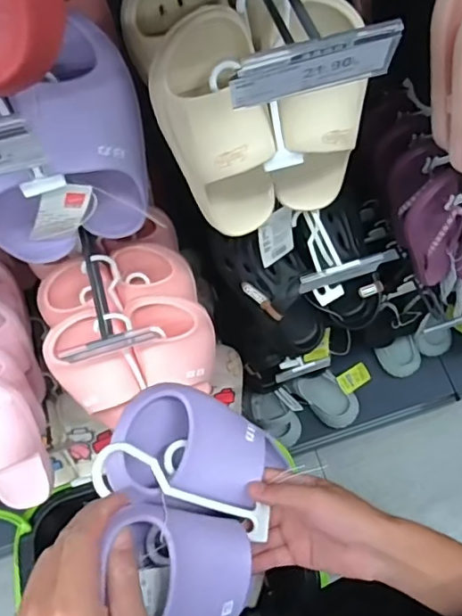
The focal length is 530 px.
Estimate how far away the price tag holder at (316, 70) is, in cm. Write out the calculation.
Edge pixels: (228, 86), (399, 42)
True span ~ 11.0 cm
Span in the image = sqrt((399 - 228)**2 + (86 - 42)**2) = 177 px
Distance from the camera = focal length * true span / span in the image = 530 * 11.0 / 177 = 32.9 cm
